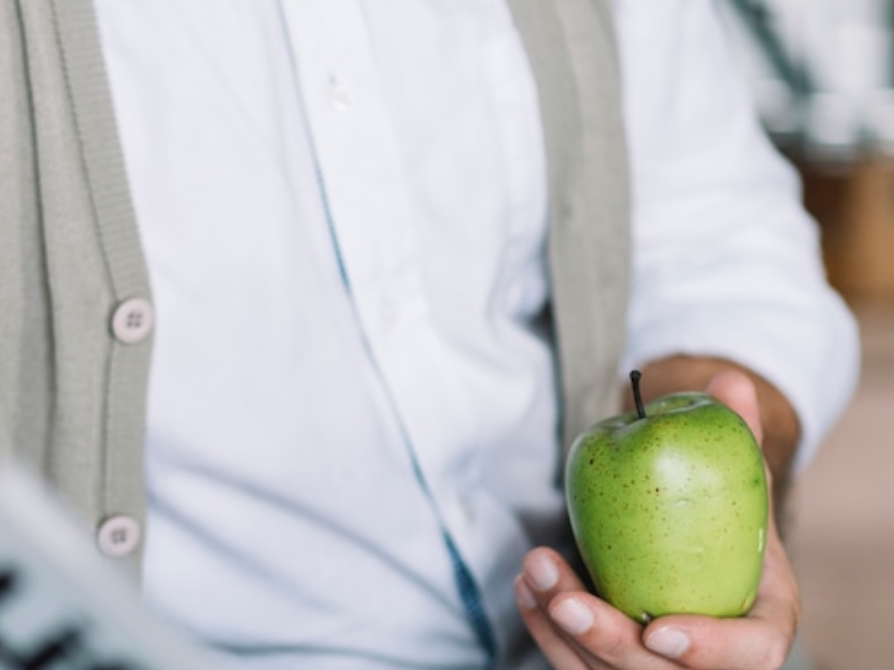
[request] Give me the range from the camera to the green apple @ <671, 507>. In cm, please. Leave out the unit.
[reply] 82
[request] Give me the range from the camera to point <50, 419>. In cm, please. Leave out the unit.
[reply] 90
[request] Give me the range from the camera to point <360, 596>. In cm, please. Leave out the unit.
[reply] 96
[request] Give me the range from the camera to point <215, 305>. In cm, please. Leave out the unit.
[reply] 90
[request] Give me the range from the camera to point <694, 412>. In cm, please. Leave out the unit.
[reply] 82
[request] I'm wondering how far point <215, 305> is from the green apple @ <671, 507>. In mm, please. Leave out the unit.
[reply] 201
